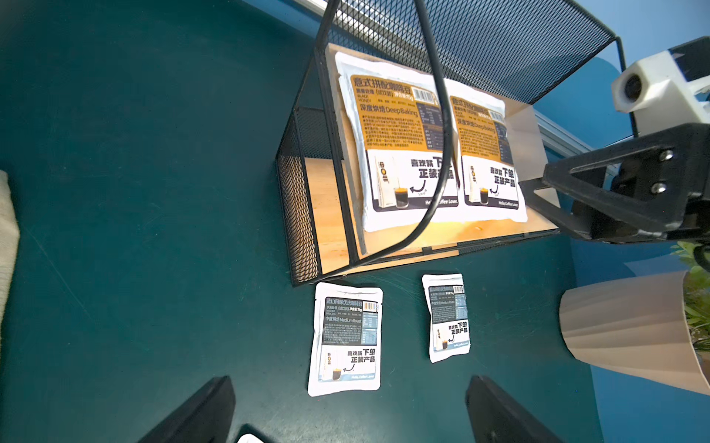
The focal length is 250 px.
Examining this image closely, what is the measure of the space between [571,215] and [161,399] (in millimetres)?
416

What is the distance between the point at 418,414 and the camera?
345 mm

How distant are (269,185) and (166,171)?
0.10 meters

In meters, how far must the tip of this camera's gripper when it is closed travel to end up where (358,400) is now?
0.26

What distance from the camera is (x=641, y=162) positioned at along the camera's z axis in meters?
0.17

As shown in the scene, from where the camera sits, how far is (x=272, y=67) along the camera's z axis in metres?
0.34

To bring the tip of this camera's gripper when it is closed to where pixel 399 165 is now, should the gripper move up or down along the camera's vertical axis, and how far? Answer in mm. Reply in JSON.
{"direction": "up", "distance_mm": 94}

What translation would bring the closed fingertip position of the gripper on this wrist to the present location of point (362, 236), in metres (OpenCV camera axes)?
(0.007, -0.046, 0.073)

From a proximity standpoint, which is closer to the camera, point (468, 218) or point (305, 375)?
point (468, 218)

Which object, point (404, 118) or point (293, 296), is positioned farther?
point (293, 296)

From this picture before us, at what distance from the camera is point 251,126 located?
0.31 m

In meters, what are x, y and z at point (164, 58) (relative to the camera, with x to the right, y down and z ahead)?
(-0.212, -0.182, 0.280)

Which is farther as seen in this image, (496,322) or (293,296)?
(496,322)

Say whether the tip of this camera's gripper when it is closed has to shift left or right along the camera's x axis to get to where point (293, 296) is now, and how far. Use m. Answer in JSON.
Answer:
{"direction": "left", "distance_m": 0.070}

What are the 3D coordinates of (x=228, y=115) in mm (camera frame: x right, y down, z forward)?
(-149, -130, 300)

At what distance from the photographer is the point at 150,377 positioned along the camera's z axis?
0.23 meters

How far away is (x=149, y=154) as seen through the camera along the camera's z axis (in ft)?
0.84

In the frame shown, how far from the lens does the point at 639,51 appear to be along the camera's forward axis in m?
0.41

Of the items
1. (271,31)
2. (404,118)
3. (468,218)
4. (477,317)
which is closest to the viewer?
(404,118)

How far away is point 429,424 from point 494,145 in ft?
1.16

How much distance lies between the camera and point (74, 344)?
209mm

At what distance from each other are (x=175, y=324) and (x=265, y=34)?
35.7 centimetres

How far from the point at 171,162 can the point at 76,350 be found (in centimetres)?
17.6

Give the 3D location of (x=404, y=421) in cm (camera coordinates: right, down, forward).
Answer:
(7.1, 24.0, 33.4)

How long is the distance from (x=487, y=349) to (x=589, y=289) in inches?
11.72

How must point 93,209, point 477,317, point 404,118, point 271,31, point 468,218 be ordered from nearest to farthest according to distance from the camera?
point 404,118 < point 468,218 < point 93,209 < point 271,31 < point 477,317

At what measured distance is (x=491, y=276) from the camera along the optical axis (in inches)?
18.39
